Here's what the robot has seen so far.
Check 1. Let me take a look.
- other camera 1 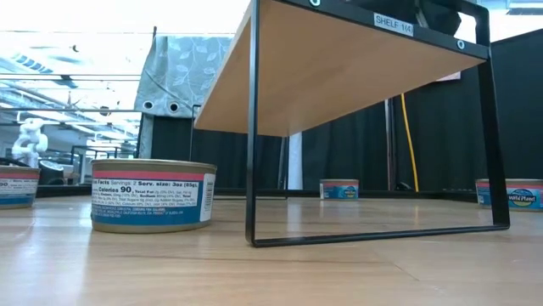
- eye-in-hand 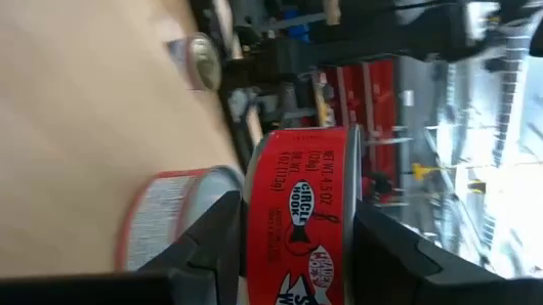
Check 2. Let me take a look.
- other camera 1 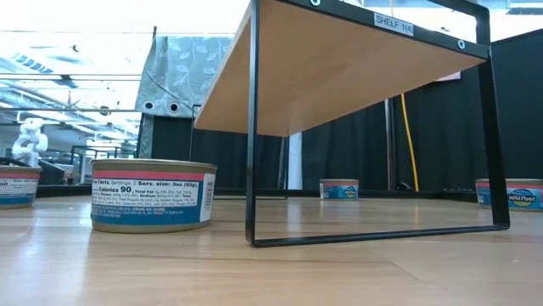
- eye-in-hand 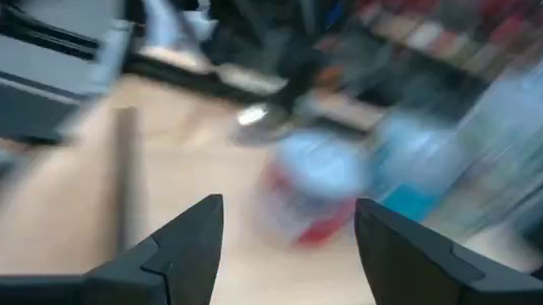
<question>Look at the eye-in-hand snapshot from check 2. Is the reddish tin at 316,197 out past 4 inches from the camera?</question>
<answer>Yes</answer>
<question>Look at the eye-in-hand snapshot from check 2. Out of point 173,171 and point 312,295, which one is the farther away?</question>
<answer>Point 173,171</answer>
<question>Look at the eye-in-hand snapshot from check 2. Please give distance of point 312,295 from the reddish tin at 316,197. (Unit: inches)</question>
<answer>~2.8 inches</answer>
